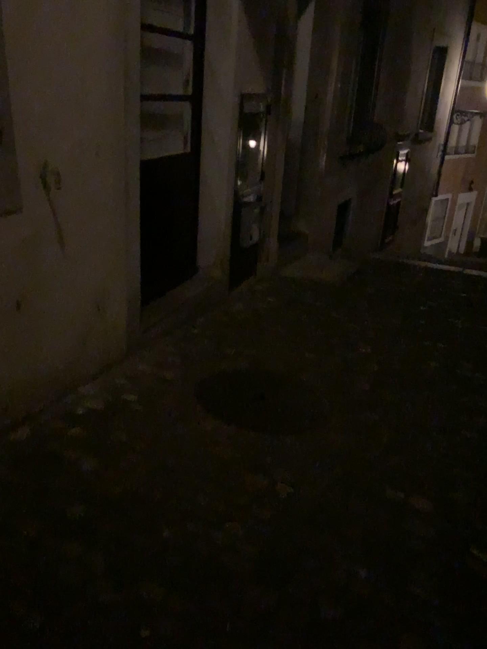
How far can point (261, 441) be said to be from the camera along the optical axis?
2.39 metres

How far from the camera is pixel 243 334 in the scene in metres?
3.63

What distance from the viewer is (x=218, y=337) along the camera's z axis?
352 centimetres

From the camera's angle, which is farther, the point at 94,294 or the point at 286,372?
the point at 286,372

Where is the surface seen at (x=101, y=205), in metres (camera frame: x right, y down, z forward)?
(-0.66, -0.53, 2.53)

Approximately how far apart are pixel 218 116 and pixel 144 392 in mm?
2061

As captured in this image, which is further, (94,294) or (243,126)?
(243,126)

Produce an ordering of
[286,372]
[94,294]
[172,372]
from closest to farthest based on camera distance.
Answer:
[94,294], [172,372], [286,372]

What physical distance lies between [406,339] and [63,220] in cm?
262

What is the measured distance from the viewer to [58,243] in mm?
2273

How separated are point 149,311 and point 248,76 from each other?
74.9 inches

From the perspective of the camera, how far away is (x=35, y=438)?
7.17ft

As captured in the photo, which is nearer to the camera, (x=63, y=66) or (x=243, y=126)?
(x=63, y=66)

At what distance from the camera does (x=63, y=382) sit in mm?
2529

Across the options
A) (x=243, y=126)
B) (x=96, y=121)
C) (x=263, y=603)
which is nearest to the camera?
(x=263, y=603)

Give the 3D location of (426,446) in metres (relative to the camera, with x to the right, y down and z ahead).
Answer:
(0.86, 0.60, 2.50)

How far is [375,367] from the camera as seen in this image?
336cm

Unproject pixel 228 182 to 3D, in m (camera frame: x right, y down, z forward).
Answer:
(-0.10, -0.97, 3.84)

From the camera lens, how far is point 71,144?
2.23 metres

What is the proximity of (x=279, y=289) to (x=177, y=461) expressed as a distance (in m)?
2.86

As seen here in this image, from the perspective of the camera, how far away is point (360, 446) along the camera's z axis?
2.44m

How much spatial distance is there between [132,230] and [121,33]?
928 millimetres

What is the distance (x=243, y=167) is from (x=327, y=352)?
172 centimetres
